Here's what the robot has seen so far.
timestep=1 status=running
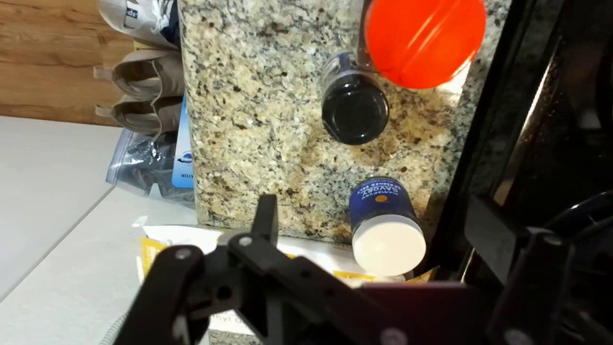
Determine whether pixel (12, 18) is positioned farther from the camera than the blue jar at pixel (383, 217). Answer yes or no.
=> yes
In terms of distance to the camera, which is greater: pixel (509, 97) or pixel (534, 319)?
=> pixel (509, 97)
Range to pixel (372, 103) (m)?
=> 0.223 m
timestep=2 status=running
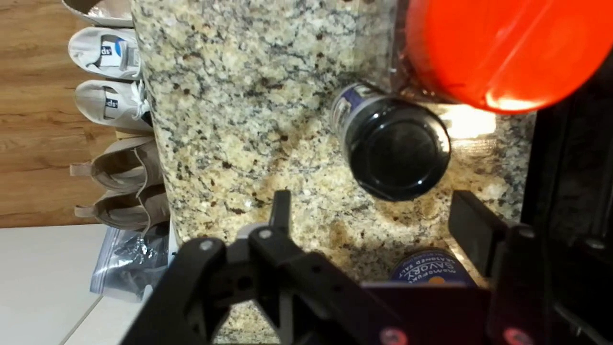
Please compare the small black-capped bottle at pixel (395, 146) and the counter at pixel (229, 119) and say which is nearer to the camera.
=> the small black-capped bottle
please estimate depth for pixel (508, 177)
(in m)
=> 0.270 m
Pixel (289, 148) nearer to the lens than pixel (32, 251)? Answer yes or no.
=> yes
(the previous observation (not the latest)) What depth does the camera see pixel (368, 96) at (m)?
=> 0.221 m
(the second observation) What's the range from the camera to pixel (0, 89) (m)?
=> 1.053 m
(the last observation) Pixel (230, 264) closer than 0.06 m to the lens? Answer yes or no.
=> no
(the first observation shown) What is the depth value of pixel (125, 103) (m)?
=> 0.653 m
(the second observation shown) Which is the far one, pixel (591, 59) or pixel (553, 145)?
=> pixel (553, 145)
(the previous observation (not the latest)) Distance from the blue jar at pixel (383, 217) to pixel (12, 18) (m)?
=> 1.382 m
